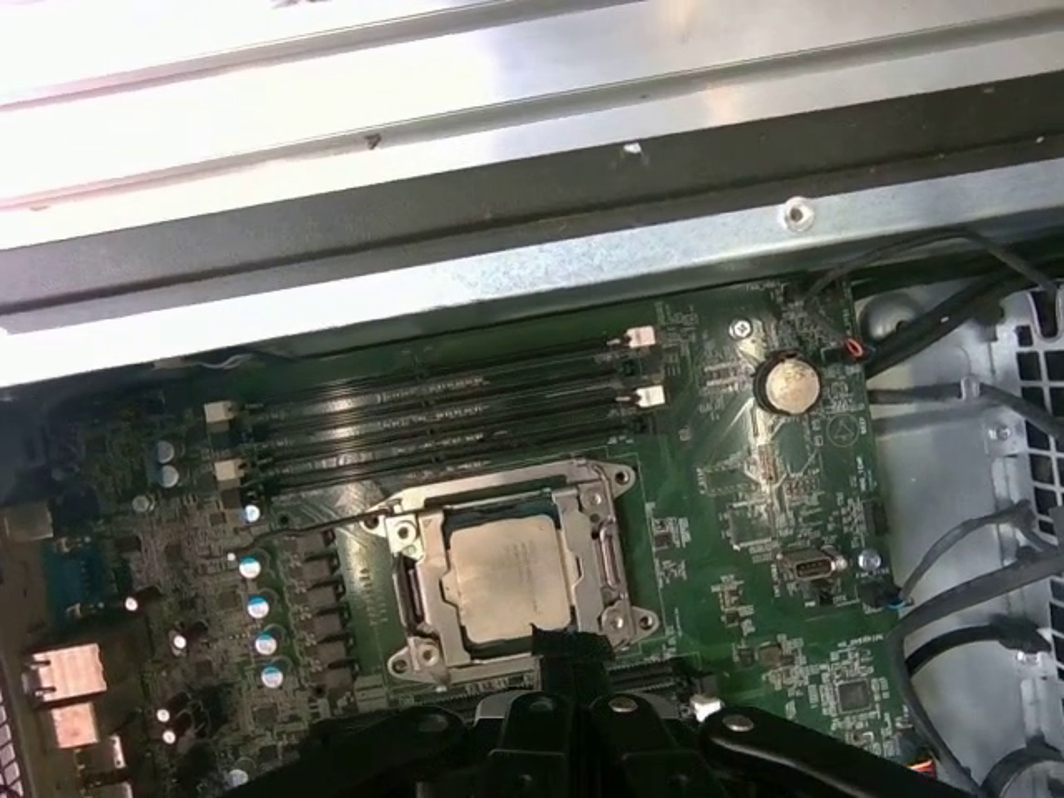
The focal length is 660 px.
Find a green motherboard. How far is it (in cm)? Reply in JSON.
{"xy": [208, 481], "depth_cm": 24.5}
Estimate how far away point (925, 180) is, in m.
0.09
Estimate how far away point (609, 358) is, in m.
0.24
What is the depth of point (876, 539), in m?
0.25
